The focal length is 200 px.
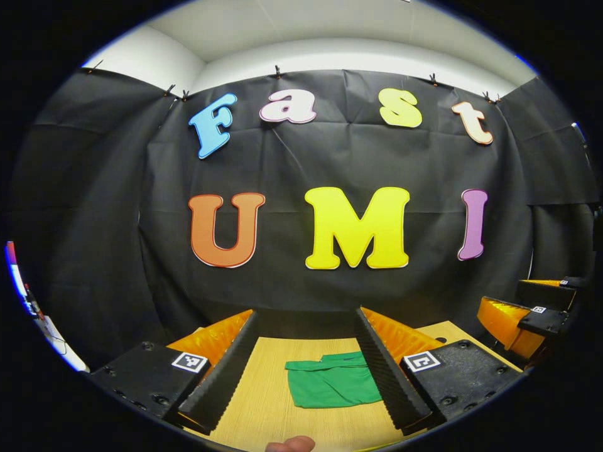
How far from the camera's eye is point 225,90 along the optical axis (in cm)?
57.6

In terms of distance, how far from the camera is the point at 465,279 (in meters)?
0.533

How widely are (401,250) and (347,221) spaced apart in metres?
0.197

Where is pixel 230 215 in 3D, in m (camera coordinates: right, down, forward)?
(-0.209, -0.035, 0.560)

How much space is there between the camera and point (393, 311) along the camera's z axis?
0.555 m

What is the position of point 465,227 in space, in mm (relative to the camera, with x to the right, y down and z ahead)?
(527, 4, 487)

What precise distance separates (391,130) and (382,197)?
25.8 cm

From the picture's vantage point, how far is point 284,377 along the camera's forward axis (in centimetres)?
41.3

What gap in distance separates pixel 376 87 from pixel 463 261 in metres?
0.778

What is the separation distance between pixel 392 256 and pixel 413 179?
272 mm

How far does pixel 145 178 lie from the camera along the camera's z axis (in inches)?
23.22

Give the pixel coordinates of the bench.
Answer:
[264, 402]

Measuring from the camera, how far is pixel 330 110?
53.3 cm

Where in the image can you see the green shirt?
(334, 387)

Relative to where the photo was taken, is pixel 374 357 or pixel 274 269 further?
pixel 274 269

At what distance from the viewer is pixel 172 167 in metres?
0.580

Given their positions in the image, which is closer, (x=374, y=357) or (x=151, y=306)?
(x=374, y=357)

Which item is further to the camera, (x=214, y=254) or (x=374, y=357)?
(x=214, y=254)

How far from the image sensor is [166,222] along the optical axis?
1.887ft
